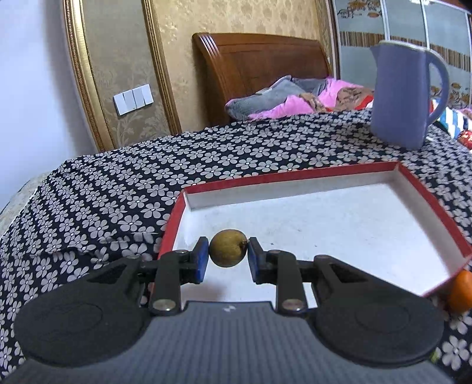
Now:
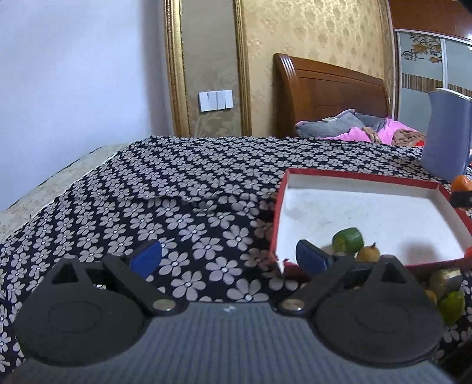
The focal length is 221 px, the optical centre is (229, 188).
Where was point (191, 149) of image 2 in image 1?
[101, 169]
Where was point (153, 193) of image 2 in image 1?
[60, 242]
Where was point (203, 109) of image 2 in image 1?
[121, 113]
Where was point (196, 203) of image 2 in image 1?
[92, 252]
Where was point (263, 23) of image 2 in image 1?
[177, 5]
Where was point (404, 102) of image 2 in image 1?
[345, 60]
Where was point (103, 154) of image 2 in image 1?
[27, 192]
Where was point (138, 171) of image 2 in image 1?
[50, 211]
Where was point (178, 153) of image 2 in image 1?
[88, 177]
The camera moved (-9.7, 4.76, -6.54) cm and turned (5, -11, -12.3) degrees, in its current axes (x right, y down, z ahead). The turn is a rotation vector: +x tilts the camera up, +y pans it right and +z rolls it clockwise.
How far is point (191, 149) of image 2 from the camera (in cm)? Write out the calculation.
Match in image 1: (101, 169)
Lens distortion: too large to triangulate
Depth ≈ 56.9 cm
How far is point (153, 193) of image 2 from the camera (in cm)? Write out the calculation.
Match in image 1: (60, 242)
Lens distortion: too large to triangulate
Depth ≈ 37.4 cm
